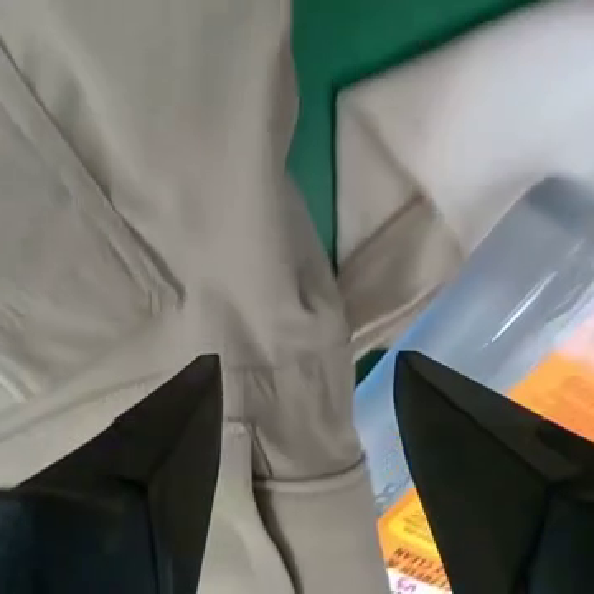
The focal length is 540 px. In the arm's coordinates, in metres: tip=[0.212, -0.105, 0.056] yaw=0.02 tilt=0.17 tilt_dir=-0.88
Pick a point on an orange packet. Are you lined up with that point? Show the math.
Orange packet: at (584, 380)
Spot straight below the gripper: (271, 276)
Offset right in the image ≈ 0.086 m
Offset up in the image ≈ -0.024 m
Image right, in the arm's axes = (cos(yaw), sin(yaw)) = (cos(0.02), sin(0.02)) = (1.000, 0.020)
Image up, in the arm's axes = (-sin(yaw), cos(yaw)) = (-0.020, 1.000)
Move = offset right * image right + offset up * image up = 0.086 * (1.000, 0.020) + (-0.024) * (-0.020, 1.000) = (0.086, -0.022) m
Target = tip + move = (0.212, -0.105) + (0.086, -0.022) = (0.298, -0.127) m
Length of the move = sqrt(0.086^2 + (-0.022)^2) = 0.089 m
Lined up (within 0.02 m)? 0.089 >= 0.02, so no
